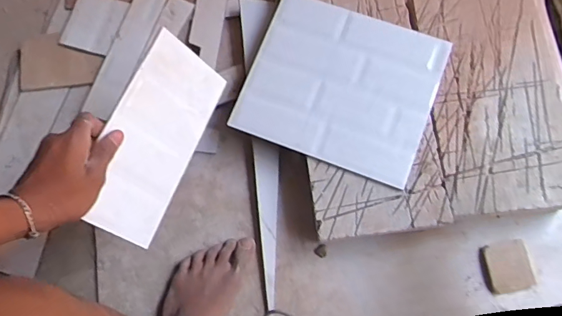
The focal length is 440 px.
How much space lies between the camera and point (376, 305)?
68.3 cm

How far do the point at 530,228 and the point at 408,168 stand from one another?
0.231 metres

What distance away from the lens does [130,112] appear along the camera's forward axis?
51.7 centimetres

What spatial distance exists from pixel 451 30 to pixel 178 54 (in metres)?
0.434

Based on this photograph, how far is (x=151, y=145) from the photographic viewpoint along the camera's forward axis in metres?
0.534

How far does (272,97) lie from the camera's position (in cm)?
68.3

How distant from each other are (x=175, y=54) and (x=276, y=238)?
327mm

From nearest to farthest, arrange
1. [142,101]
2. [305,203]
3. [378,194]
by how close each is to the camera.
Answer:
[142,101]
[378,194]
[305,203]

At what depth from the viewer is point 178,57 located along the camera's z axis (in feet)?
1.819

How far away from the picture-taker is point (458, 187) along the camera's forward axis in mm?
646

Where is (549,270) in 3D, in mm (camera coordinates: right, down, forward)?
(423, 177, 686)

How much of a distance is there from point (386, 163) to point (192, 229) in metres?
0.330

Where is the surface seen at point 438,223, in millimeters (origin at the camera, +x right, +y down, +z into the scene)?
(229, 96, 636)

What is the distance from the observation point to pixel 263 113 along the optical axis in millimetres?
678

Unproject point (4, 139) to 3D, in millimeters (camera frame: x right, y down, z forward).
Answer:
(-475, -32, 749)

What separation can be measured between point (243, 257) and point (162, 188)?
21.1 cm

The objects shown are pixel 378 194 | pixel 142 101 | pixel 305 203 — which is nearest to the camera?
pixel 142 101

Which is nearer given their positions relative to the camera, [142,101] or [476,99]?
[142,101]

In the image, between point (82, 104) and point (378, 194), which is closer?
point (378, 194)

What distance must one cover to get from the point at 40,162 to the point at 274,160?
1.212 ft

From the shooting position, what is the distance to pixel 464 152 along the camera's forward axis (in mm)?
657

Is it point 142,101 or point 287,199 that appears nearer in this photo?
point 142,101

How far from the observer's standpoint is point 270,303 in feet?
2.232
